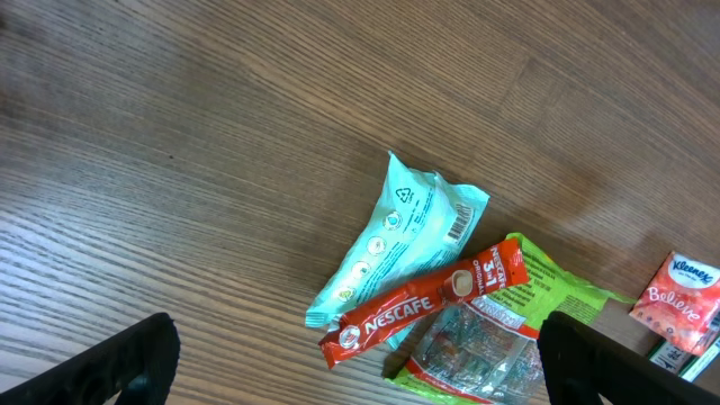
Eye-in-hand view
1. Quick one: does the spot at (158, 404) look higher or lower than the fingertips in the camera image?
In the camera image, the spot at (158, 404) appears lower than the fingertips.
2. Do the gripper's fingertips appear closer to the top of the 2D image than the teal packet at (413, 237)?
No.
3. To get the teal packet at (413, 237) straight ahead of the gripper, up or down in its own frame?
The gripper should go down.
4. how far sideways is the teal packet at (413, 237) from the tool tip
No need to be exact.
Around 3 centimeters to the right.
